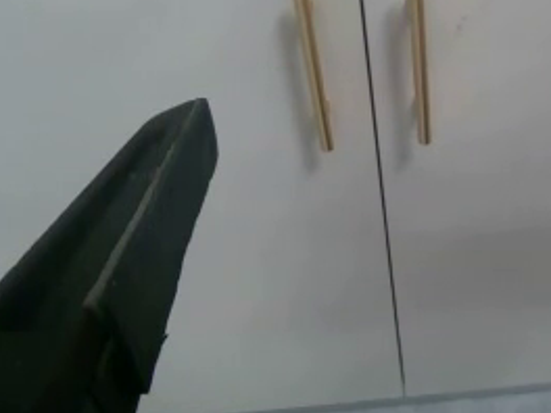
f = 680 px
**is the cabinet doors @ (380, 163) behind the spot at pixel (216, 286) depth-wise
Answer in JSON.**
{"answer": false}

**The spot at pixel (510, 334) is it farther from camera than the spot at pixel (78, 67)? Answer in JSON.**
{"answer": true}

**quick q: the spot at pixel (453, 263) farther from cam than the spot at pixel (178, 393)? Answer in JSON.**
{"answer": false}

**Is the spot at pixel (326, 372) nearer to the point the photo was taken from than the spot at pixel (255, 190)? Answer in JSON.**
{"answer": false}

